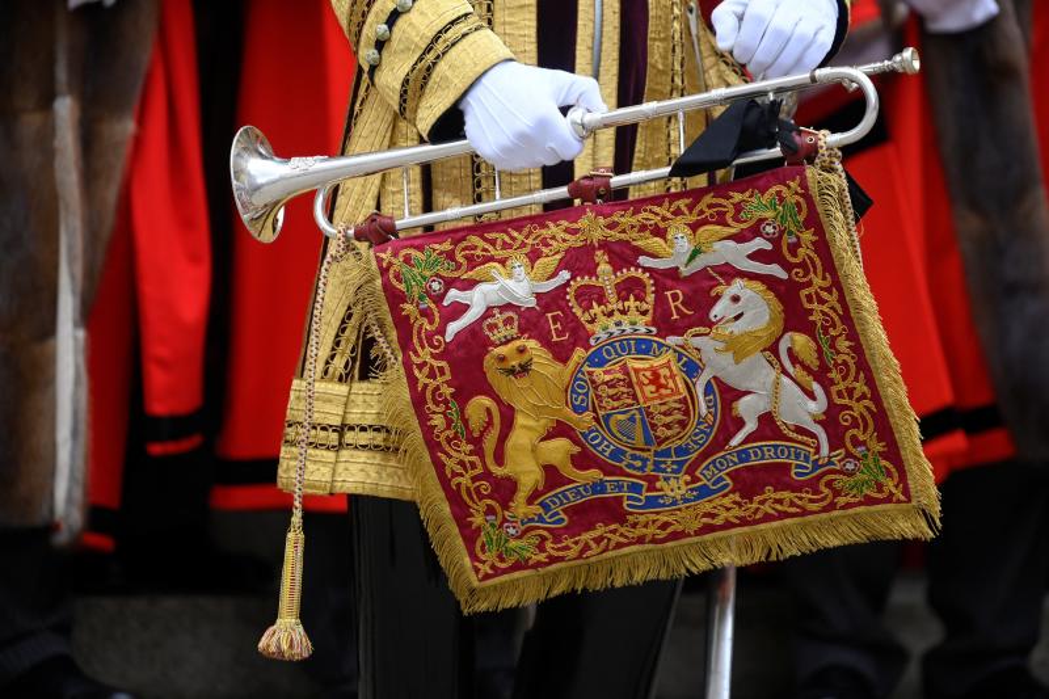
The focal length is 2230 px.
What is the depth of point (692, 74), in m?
2.479
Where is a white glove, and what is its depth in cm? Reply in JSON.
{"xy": [526, 114], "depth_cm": 221.6}
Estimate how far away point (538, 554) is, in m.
2.300
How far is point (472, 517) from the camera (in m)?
2.283
